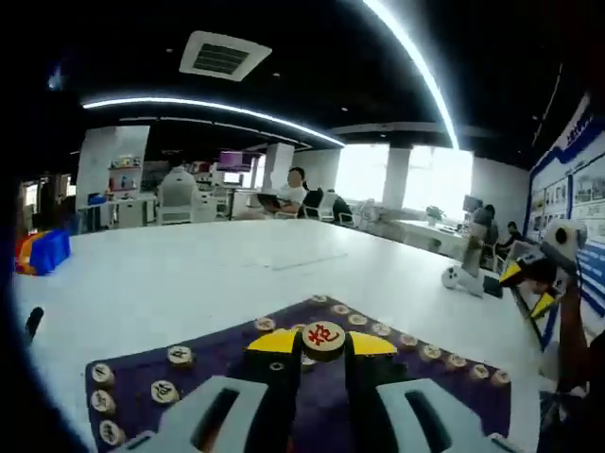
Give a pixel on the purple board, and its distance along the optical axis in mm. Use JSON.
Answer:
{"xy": [312, 396], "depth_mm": 147}

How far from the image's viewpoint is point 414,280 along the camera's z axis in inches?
18.47

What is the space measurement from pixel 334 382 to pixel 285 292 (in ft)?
0.666

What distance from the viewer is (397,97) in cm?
245.5

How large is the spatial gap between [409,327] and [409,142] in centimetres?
515.7

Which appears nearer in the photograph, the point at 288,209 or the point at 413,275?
the point at 413,275

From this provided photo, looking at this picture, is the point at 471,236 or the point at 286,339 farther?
the point at 471,236

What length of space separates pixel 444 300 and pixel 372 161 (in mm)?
5307

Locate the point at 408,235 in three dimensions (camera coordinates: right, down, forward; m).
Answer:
(1.165, -0.099, 2.343)

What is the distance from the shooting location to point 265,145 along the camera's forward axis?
6.168m

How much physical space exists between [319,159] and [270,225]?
5790 millimetres

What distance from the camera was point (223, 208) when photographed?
447.8 cm

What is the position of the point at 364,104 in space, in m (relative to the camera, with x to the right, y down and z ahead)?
(0.876, -2.567, 2.954)

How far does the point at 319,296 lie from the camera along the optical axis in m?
0.328

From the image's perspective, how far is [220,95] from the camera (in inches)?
99.94

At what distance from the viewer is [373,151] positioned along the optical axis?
4913mm

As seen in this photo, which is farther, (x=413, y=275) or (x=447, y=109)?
(x=447, y=109)

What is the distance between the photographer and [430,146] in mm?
3868
